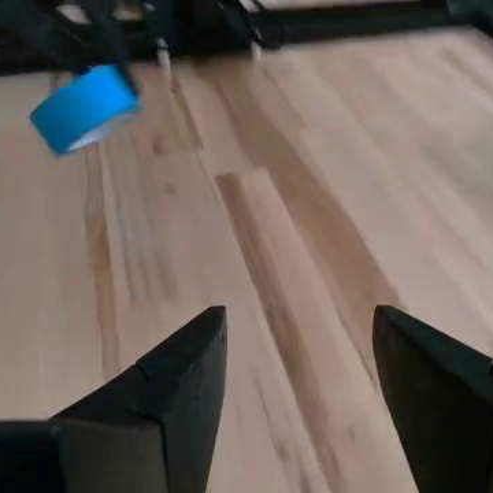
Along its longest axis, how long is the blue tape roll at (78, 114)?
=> 6 centimeters
